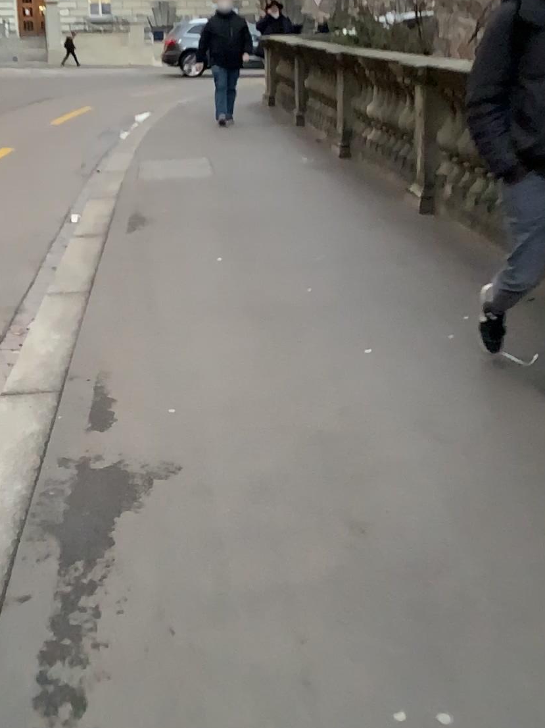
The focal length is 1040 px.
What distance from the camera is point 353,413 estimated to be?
3.86 m

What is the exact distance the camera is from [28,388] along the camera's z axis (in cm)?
431

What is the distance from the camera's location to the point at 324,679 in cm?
240

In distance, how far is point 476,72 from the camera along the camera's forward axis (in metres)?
3.61

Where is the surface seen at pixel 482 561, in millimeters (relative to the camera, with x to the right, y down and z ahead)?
(555, 519, 2841)

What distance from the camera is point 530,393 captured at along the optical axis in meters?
3.96

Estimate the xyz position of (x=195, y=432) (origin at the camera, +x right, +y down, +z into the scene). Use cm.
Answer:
(-27, 24, 375)

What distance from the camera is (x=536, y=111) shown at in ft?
11.5

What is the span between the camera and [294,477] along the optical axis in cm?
337

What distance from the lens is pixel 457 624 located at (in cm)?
257

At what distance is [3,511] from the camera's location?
3.23 metres

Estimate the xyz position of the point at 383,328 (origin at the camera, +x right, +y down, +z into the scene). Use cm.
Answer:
(50, -16, 475)

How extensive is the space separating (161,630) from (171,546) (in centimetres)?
41
